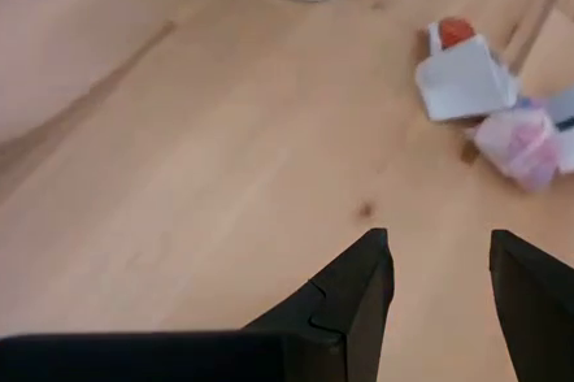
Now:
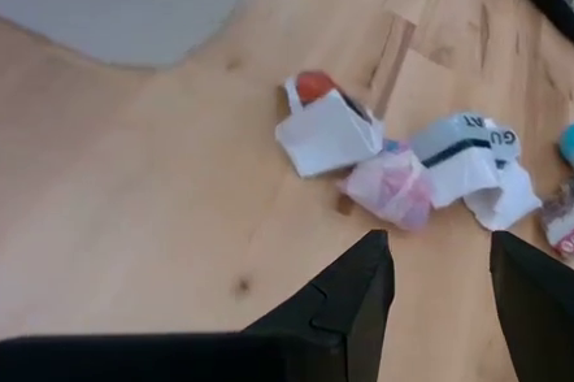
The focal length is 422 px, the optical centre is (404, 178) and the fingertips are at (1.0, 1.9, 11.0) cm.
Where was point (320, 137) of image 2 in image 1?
[455, 82]
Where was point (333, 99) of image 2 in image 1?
[474, 45]
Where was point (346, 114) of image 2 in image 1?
[485, 62]
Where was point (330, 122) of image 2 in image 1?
[468, 68]
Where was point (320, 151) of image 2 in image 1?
[452, 97]
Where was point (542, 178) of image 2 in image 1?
out of view
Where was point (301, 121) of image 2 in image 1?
[440, 65]
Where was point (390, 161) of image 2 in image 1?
[522, 116]
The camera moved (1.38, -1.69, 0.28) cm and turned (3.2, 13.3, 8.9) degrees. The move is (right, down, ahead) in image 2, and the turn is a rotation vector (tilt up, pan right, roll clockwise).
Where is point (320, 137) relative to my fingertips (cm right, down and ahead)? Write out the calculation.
In image 1: (455, 82)
Lens distortion: small
With the camera's turn undone = (455, 82) rotated by (-3.2, -13.3, -8.9) degrees = (343, 107)
Shift in y = 107 - 137 = -30 px
Pixels from centre = 107 - 178 = -71 px
Depth = (focal length * move down - pixels from centre * move ahead) / shift = (422 * (-1.69) - (-71) * 0.28) / (-30) = (-713.18 - (-19.88)) / (-30) = -693.3 / (-30) = 23.1 cm
Right of the camera = (x - centre x) * depth / focal length = (320 - 404) * 23.1 / 422 = -4.6 cm
Down from the camera = (y - centre y) * depth / focal length = (137 - 178) * 23.1 / 422 = -2.2 cm
From the fingertips = (right, down, depth) - fingertips = (-4.6, -2.2, 23.1) - (1.0, 1.9, 11.0) = (-5.6, -4.1, 12.1) cm
Between the fingers? no
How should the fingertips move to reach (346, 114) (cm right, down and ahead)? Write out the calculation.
In image 1: (485, 62)
Lens distortion: small
With the camera's turn undone = (485, 62) rotated by (-3.2, -13.3, -8.9) degrees = (369, 85)
Shift in y = 85 - 114 = -29 px
Pixels from centre = 85 - 178 = -93 px
Depth = (focal length * move down - pixels from centre * move ahead) / shift = (422 * (-1.69) - (-93) * 0.28) / (-29) = (-713.18 - (-26.04)) / (-29) = -687.14 / (-29) = 23.7 cm
Right of the camera = (x - centre x) * depth / focal length = (346 - 404) * 23.7 / 422 = -3.3 cm
Down from the camera = (y - centre y) * depth / focal length = (114 - 178) * 23.7 / 422 = -3.6 cm
From the fingertips = (right, down, depth) - fingertips = (-3.3, -3.6, 23.7) - (1.0, 1.9, 11.0) = (-4.3, -5.5, 12.7) cm
Between the fingers? no
